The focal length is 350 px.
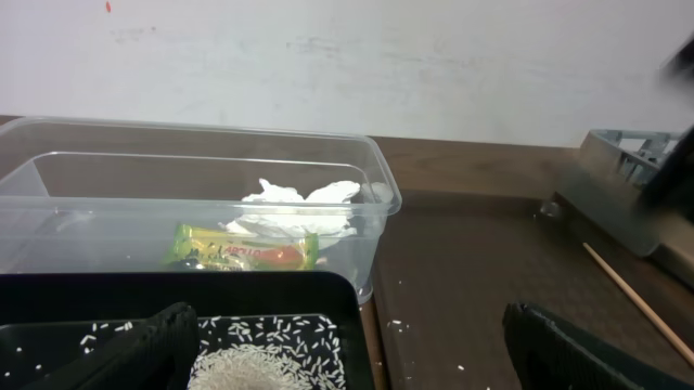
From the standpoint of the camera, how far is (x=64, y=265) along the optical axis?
9.88 inches

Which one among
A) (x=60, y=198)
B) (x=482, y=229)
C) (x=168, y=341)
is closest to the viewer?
(x=168, y=341)

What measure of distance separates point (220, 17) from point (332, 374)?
486 millimetres

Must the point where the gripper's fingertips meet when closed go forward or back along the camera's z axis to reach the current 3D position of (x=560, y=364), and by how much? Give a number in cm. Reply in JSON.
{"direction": "back", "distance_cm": 2.6}

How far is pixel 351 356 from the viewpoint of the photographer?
0.250 meters

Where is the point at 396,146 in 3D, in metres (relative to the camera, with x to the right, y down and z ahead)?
(0.080, -0.083, 0.600)

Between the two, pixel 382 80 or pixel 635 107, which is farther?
pixel 635 107

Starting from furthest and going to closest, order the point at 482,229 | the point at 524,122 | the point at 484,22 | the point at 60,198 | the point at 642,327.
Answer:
the point at 524,122, the point at 484,22, the point at 482,229, the point at 642,327, the point at 60,198

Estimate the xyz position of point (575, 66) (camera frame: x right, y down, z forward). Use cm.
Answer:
(39.8, -22.8, 61.6)

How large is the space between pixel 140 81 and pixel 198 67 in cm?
9.1

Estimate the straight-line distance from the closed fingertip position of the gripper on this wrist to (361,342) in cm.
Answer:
15.7

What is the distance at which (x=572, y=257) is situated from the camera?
40.2 centimetres

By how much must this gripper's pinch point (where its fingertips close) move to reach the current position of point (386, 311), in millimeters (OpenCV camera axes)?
(33, 66, 207)

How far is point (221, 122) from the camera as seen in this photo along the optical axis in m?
0.576

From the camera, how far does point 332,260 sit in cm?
28.1

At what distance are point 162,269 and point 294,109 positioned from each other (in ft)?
1.243

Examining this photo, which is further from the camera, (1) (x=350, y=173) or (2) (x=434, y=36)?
(2) (x=434, y=36)

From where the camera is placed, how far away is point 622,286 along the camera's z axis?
14.32 inches

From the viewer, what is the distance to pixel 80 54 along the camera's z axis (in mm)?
496

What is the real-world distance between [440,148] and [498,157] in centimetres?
10.3

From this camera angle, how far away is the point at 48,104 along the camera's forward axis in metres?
0.524

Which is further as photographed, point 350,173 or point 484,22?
point 484,22

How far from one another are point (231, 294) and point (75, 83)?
0.465 m

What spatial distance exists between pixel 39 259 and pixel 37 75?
409 millimetres

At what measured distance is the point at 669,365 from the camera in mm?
292

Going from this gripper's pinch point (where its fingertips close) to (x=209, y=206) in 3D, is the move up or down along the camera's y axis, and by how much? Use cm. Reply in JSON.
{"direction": "up", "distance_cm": 2.6}

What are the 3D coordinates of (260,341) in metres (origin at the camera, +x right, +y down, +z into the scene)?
(-0.066, 0.109, 0.261)
